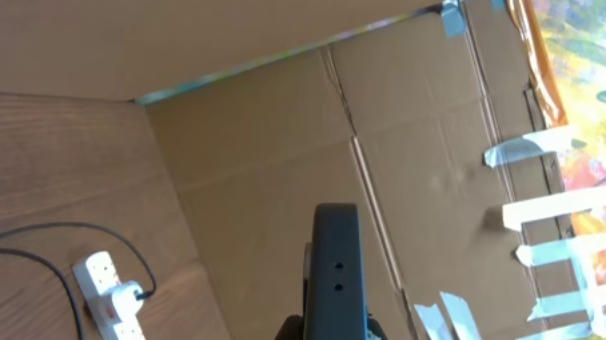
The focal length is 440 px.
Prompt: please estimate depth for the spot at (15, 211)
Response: Depth: 0.586 m.

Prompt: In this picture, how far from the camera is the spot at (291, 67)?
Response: 0.962 m.

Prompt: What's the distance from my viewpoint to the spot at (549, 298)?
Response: Somewhere near 0.970 m.

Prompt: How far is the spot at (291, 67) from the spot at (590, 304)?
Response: Somewhere around 0.895 m.

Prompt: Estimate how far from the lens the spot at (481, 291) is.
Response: The spot at (481, 291) sits about 0.975 m away.

